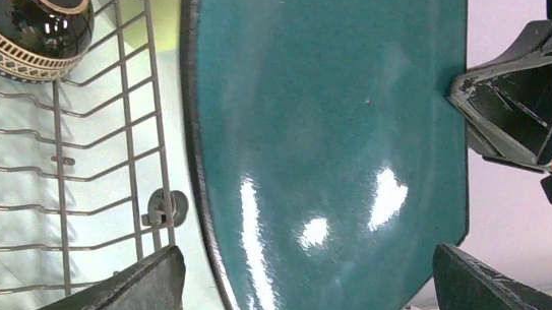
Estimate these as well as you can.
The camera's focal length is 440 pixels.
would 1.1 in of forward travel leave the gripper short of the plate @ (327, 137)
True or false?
True

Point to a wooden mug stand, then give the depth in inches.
I don't see a wooden mug stand.

